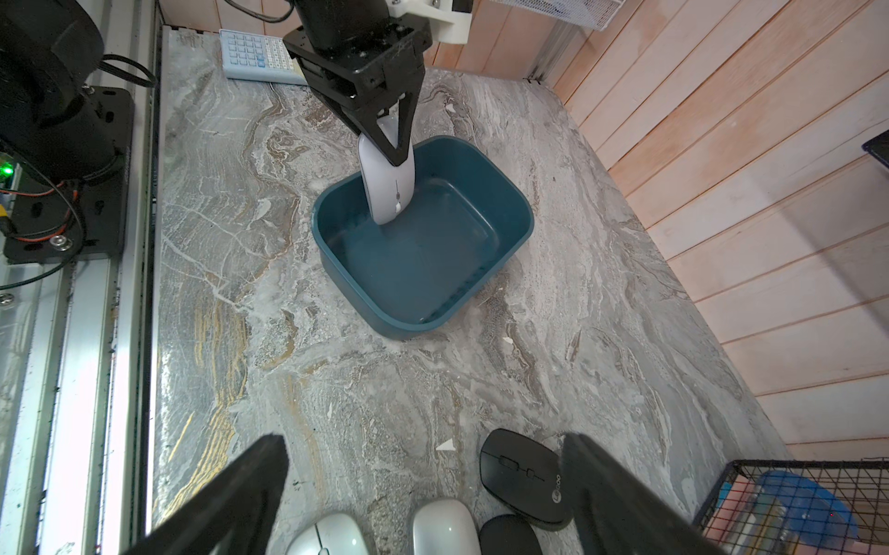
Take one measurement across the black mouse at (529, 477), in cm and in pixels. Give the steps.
Actual size ≈ 5.9 cm
Edge pixels: (509, 507), (549, 450)
Size in pixels = √((549 - 509)² + (507 - 450)²) = 70 px
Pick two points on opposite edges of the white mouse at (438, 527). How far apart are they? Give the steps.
Actual size ≈ 5.0 cm
Edge pixels: (412, 527), (474, 527)
Size in pixels = 474 - 412 = 62 px
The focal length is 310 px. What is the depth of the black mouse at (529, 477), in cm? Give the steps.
Depth = focal length · actual size / size in pixels = 310 · 5.9 / 70 = 26.1 cm
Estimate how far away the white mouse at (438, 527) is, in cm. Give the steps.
Depth = focal length · actual size / size in pixels = 310 · 5.0 / 62 = 25.0 cm
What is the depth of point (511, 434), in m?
0.295
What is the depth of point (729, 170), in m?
0.474
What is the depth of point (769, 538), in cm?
30.9
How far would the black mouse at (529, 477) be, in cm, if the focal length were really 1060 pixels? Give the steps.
Depth = focal length · actual size / size in pixels = 1060 · 5.9 / 70 = 89.3 cm
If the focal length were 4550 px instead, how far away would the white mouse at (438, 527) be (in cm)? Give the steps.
Depth = focal length · actual size / size in pixels = 4550 · 5.0 / 62 = 366.9 cm
